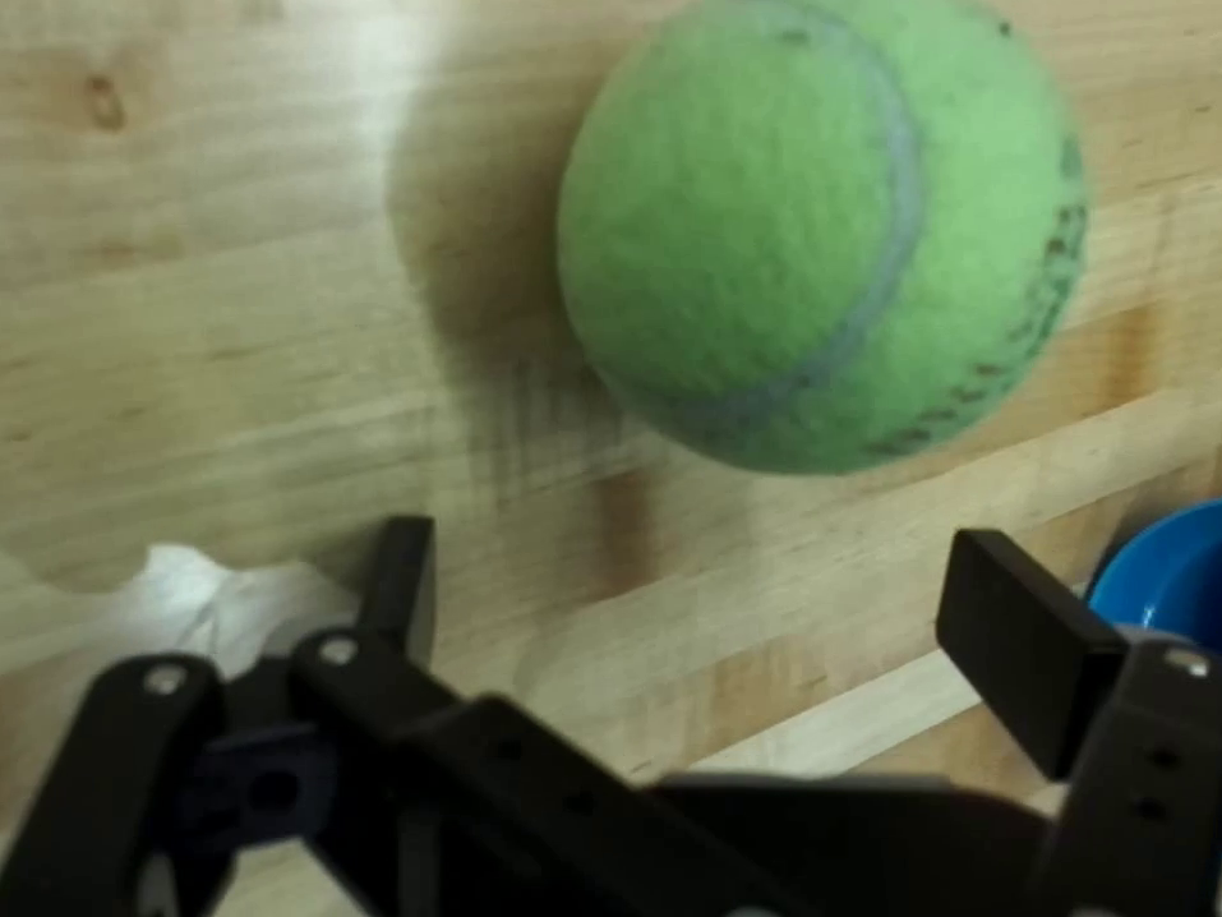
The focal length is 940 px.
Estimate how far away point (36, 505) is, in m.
0.130
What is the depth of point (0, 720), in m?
0.138
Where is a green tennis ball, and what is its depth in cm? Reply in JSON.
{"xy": [821, 236], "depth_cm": 9.3}
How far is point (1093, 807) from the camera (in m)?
0.083
